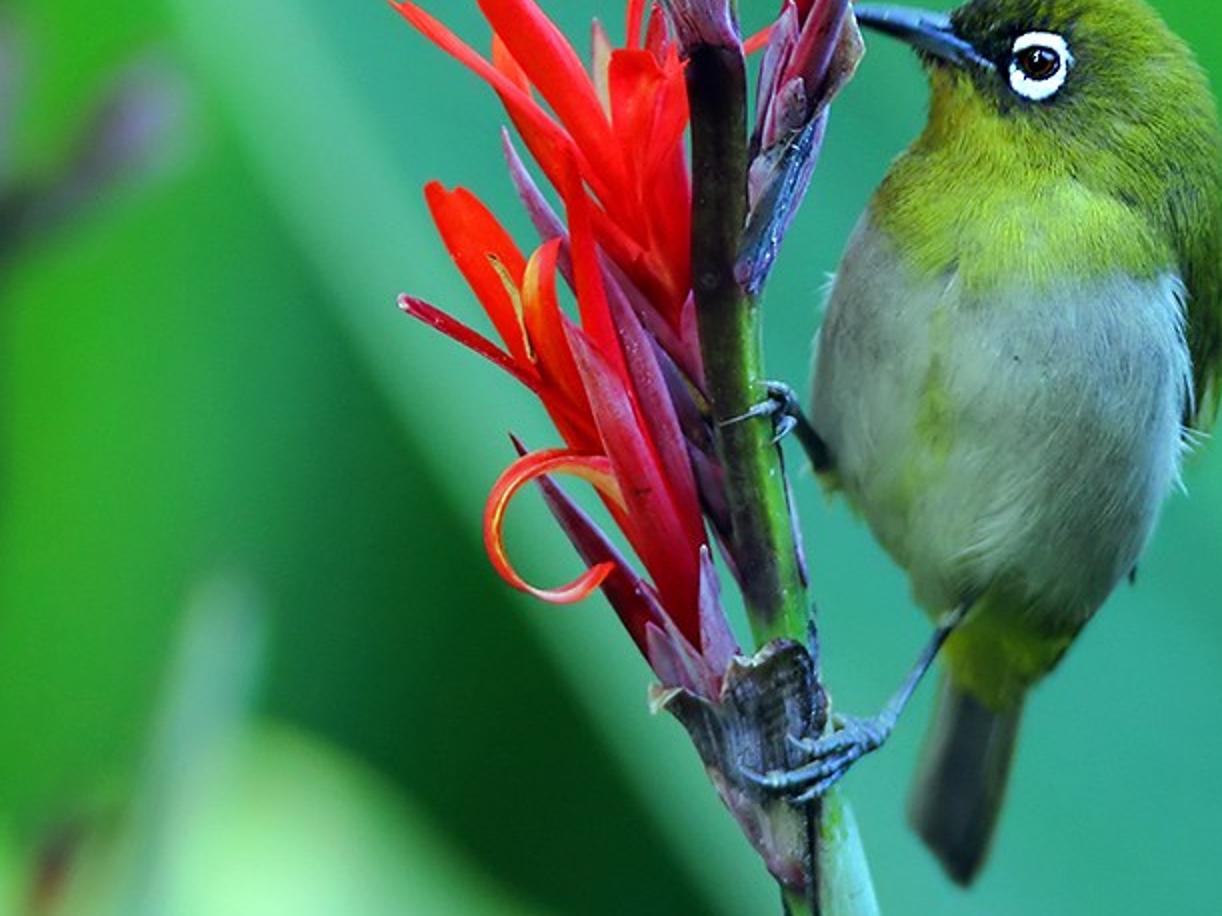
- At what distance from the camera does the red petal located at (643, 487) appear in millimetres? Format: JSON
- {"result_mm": 330}
